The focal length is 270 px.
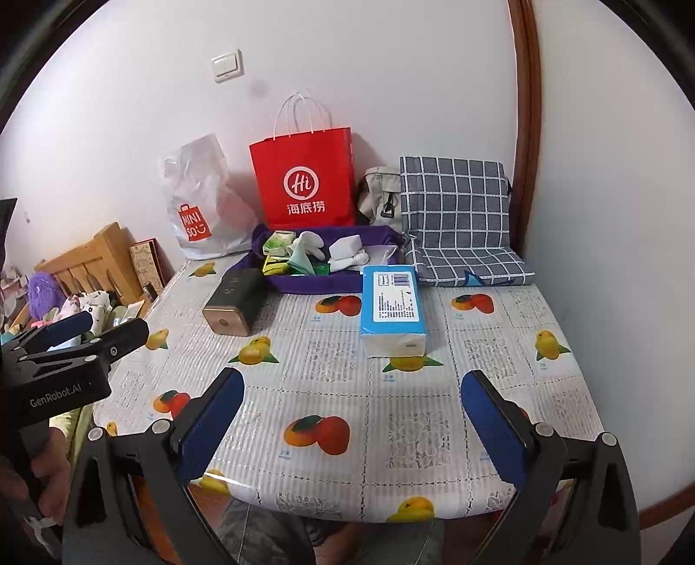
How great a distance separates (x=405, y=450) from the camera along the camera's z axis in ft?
0.91

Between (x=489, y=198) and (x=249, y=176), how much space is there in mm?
649

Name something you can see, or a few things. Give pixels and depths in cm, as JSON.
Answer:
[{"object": "purple fabric tray", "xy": [304, 285], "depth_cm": 50.4}]

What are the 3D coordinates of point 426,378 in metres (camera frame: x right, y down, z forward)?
(0.102, 0.115, 0.353)

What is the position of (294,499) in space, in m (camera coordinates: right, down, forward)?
(-0.067, 0.235, 0.238)

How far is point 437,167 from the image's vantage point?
52.4cm

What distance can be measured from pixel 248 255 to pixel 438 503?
1.883 feet

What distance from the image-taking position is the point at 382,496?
237mm

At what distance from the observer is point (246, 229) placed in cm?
64.5

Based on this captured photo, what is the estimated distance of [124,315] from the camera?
0.84 metres

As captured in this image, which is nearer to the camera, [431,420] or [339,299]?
[431,420]

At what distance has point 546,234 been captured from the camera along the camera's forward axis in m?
0.57

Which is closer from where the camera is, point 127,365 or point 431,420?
point 431,420

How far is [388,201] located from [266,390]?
1.596ft

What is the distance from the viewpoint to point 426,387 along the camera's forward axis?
0.34 m

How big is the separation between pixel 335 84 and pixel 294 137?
198mm

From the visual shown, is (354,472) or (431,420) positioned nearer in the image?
(354,472)

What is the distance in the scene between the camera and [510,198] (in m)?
0.66
